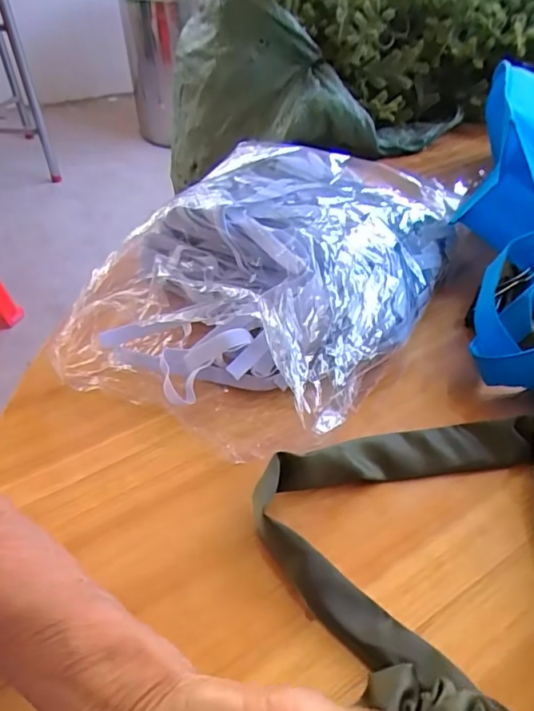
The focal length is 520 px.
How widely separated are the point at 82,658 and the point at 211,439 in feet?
0.56

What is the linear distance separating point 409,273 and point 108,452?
255 mm

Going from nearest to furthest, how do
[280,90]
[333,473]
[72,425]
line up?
[333,473], [72,425], [280,90]

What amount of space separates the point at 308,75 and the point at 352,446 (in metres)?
0.51

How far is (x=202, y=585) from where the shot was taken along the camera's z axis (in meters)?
0.29

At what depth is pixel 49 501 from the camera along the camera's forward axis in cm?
32.6

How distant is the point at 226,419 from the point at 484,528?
18.0cm

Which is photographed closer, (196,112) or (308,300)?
(308,300)

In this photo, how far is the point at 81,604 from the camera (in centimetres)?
22.1

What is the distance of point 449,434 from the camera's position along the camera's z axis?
35.2 centimetres

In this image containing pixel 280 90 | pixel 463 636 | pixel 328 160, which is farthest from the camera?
pixel 280 90

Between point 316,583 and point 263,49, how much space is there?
2.152ft

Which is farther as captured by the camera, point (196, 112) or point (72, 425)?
point (196, 112)

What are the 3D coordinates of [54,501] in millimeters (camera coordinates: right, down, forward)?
(-133, 91, 327)

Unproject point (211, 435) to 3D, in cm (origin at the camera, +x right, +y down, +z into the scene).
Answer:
(-3.9, 5.6, 36.3)

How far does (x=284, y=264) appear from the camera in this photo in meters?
0.38

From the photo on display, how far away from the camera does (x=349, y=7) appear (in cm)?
65.5

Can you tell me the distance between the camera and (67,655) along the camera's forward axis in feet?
0.68

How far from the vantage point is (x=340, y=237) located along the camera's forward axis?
15.14 inches

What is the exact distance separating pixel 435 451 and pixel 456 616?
100 mm

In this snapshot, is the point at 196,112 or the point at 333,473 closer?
the point at 333,473

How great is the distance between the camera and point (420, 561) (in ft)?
0.99

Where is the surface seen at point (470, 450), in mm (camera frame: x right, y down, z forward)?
(135, 63, 346)
